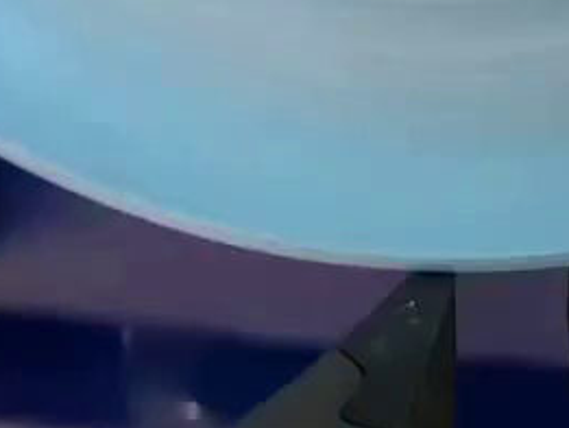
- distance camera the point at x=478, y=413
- About 14.8 centimeters.
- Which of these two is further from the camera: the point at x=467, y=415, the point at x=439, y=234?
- The point at x=467, y=415.
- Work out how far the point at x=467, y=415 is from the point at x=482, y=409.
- About 0.4 centimeters.
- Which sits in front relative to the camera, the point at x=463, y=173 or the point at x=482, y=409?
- The point at x=463, y=173.
